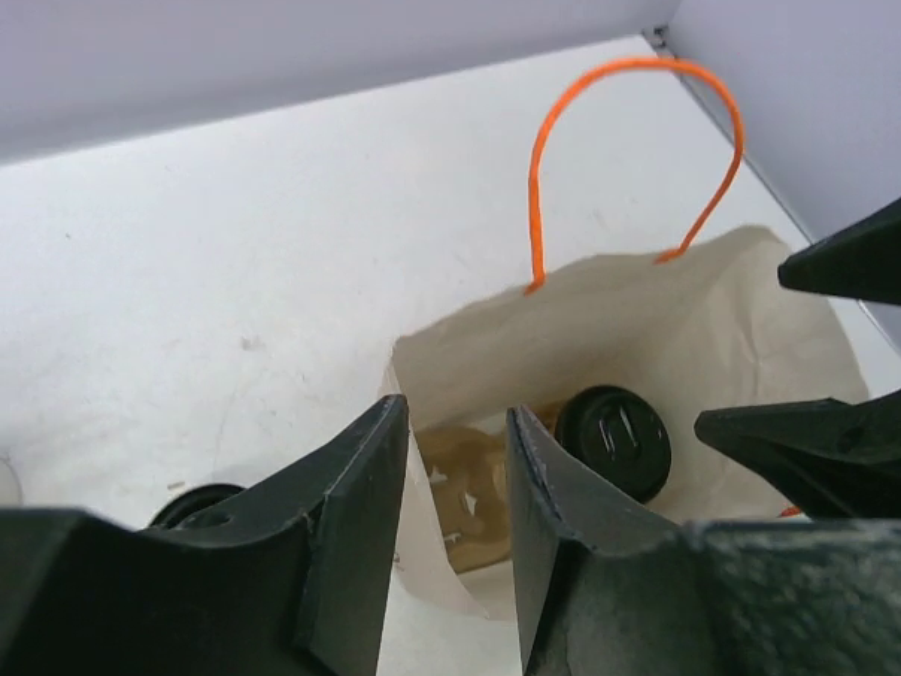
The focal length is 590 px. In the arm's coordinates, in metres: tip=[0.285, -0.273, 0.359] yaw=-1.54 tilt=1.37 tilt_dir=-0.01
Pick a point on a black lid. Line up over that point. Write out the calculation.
Black lid: at (613, 440)
Going straight down, the gripper lands at: (383, 569)
Error right in the image: about 0.145 m
Error up in the image: about 0.075 m
Image right, in the arm's axes = (cos(yaw), sin(yaw)) = (cos(-1.54), sin(-1.54)) = (0.031, -1.000)
Image up, in the arm's axes = (-sin(yaw), cos(yaw)) = (1.000, 0.031)
Move = error right * image right + error up * image up = 0.145 * (0.031, -1.000) + 0.075 * (1.000, 0.031) = (0.079, -0.143) m
Target = tip + move = (0.285, -0.273) + (0.079, -0.143) = (0.364, -0.416) m
Distance to move = sqrt(0.079^2 + (-0.143)^2) = 0.163 m
Lined up before the move (within 0.02 m)? 0.163 >= 0.02, so no
